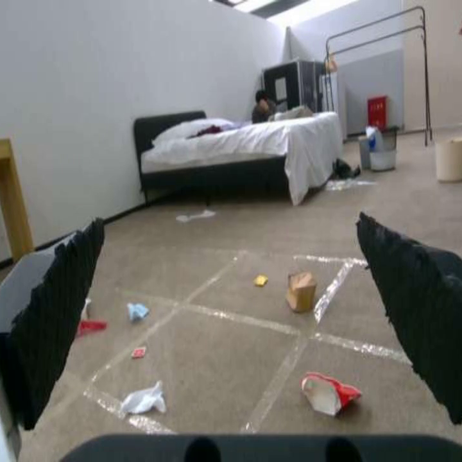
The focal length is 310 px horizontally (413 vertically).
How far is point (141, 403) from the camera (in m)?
0.955
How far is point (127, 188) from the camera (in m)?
3.649
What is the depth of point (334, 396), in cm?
80.9
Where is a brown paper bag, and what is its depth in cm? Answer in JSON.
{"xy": [301, 284], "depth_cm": 124.8}
